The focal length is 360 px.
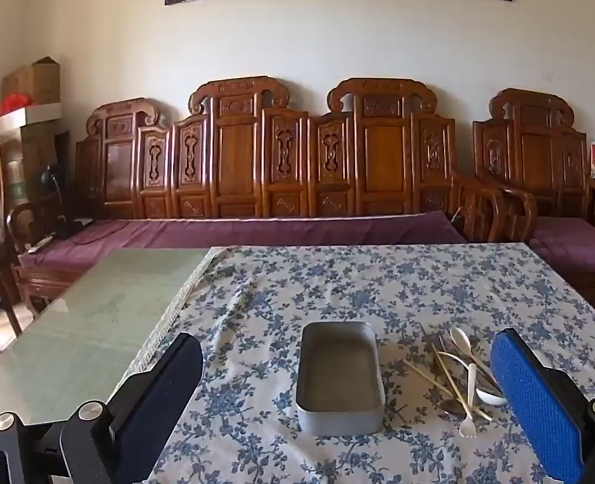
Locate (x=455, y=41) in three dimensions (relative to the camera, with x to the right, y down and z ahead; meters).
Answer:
(0.755, -1.003, 1.444)

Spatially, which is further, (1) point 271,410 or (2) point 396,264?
(2) point 396,264

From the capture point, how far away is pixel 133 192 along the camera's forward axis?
1820 millimetres

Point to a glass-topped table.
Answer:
(75,333)

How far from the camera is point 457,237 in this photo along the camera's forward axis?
1.327 m

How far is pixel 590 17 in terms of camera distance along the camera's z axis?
1.200 meters

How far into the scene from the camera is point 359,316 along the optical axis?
71.9cm

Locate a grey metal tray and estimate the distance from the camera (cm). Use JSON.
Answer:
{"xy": [340, 379], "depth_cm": 55.3}

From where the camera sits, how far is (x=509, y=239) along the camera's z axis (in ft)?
3.925

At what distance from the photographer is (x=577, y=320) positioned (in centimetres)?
59.3

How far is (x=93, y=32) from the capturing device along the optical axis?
1627mm

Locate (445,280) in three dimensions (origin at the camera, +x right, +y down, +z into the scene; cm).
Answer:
(36.4, 9.9, 82.7)

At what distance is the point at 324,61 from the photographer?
158.3 centimetres

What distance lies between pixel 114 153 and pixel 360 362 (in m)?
1.830

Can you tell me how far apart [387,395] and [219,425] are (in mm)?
263

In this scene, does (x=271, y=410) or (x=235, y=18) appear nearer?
(x=271, y=410)

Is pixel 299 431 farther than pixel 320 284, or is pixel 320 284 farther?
pixel 320 284

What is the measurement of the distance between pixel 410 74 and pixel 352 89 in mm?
306

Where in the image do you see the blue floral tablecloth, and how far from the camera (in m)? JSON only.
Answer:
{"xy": [348, 478], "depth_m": 0.379}

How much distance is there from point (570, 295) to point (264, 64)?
5.329 feet
